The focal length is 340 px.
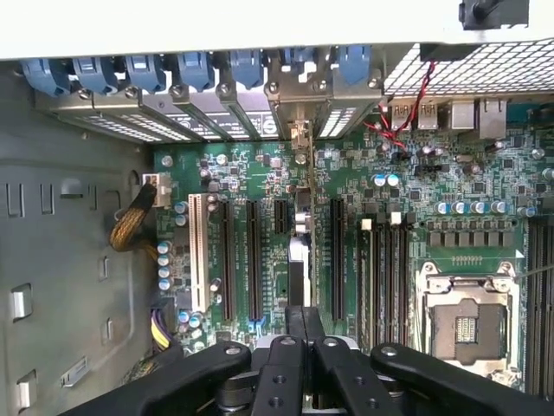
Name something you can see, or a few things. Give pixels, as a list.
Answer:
- gpu (298, 259)

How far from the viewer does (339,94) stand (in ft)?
0.461

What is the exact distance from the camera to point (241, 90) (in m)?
0.142

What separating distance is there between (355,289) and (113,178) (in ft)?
0.601

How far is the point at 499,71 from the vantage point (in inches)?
6.68

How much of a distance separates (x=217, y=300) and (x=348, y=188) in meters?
0.128

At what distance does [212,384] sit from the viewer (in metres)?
0.100

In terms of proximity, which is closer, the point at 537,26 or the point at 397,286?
the point at 537,26

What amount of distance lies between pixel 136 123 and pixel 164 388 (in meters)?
0.138

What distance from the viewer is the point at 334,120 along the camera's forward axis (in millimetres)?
181

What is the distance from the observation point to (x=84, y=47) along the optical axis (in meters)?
0.103

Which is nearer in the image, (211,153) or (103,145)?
(103,145)

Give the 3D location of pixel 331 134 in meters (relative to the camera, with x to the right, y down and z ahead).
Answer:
(0.035, -0.051, 0.226)

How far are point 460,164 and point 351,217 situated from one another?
0.285 ft

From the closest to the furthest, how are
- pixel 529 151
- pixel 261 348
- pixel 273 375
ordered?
1. pixel 273 375
2. pixel 261 348
3. pixel 529 151

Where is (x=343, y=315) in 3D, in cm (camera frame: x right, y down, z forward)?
(4.8, 7.6, 25.2)

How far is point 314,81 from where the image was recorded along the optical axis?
141 millimetres

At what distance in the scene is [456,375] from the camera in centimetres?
9.4
